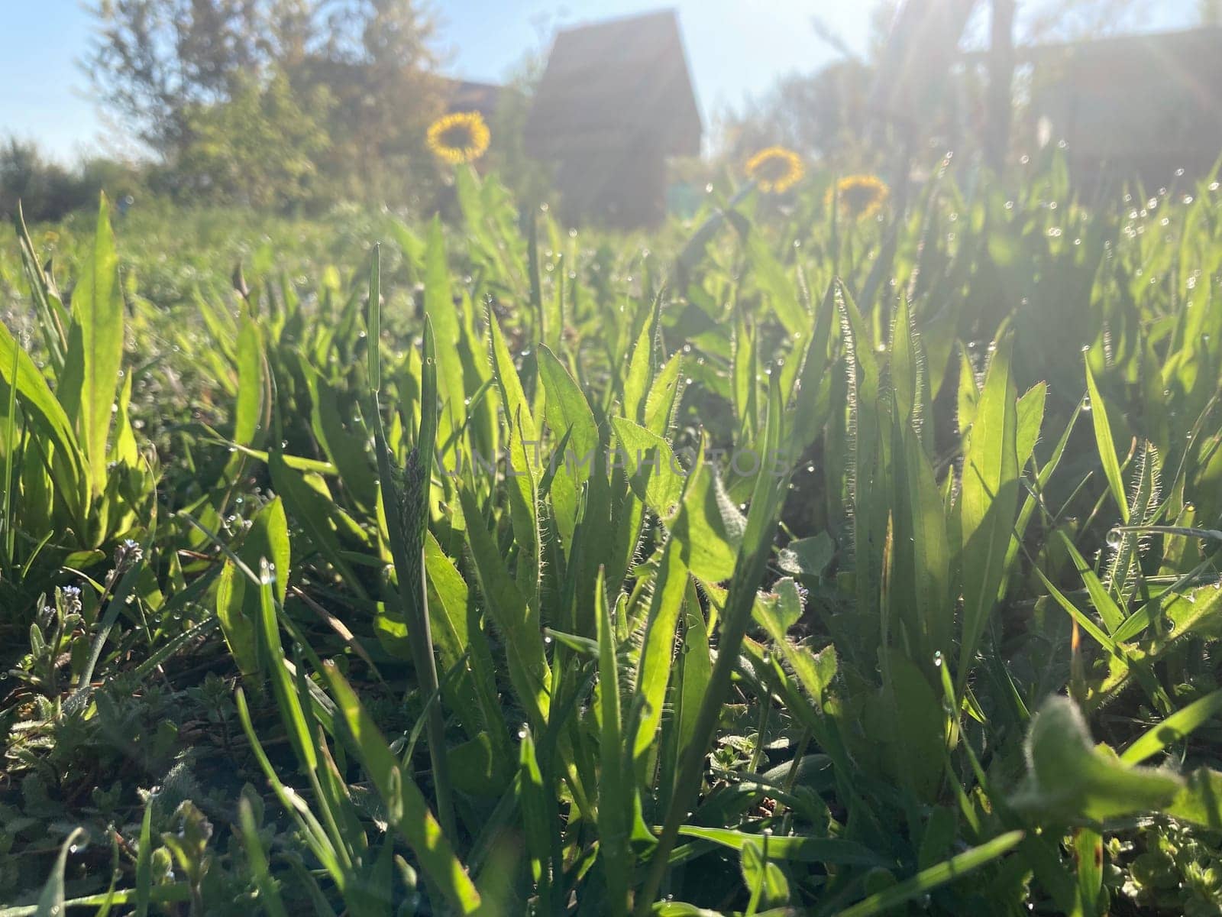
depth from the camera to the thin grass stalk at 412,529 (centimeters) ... 32
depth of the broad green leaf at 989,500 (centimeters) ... 34
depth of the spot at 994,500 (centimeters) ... 34
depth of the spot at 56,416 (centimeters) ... 37
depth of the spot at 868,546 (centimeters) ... 35
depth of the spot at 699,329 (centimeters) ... 45
